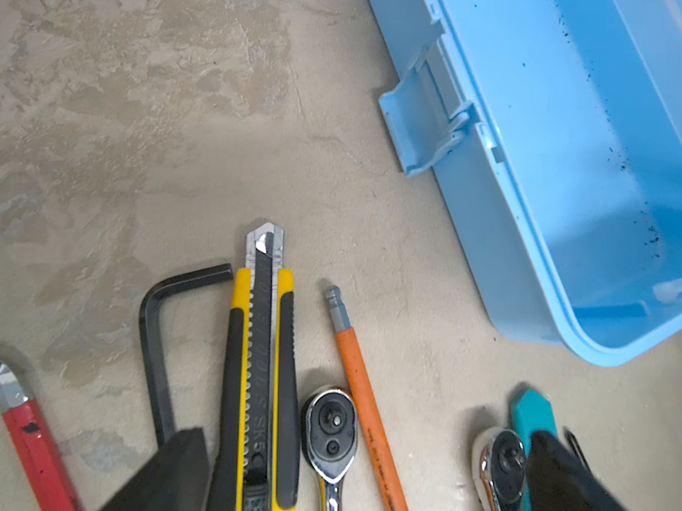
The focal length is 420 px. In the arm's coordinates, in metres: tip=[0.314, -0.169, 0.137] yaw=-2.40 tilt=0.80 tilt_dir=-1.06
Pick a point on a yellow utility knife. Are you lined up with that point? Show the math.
Yellow utility knife: pixel (258, 405)
Going straight down, the gripper lands at: (307, 407)
Error right in the image ≈ -0.023 m
Error up in the image ≈ 0.002 m
Image right, in the arm's axes = (cos(yaw), sin(yaw)) = (cos(-2.40), sin(-2.40)) = (-0.737, -0.675)
Image up, in the arm's axes = (-sin(yaw), cos(yaw)) = (0.675, -0.737)
Move = error right * image right + error up * image up = -0.023 * (-0.737, -0.675) + 0.002 * (0.675, -0.737) = (0.018, 0.014) m
New position = tip + move = (0.314, -0.169) + (0.018, 0.014) = (0.332, -0.155) m
Distance to move = sqrt(0.018^2 + 0.014^2) = 0.023 m
Lined up (within 0.02 m)? 0.023 >= 0.02, so no
